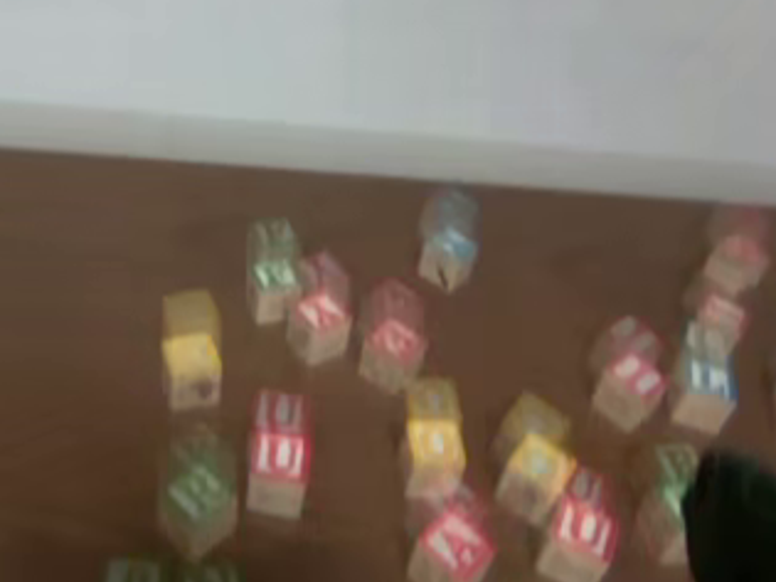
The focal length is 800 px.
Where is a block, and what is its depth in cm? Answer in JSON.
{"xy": [392, 314], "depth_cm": 50.4}
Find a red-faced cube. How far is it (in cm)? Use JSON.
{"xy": [626, 395], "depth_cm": 48.5}
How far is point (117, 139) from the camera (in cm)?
66.5
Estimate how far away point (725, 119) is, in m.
0.672
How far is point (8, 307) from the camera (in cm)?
51.7
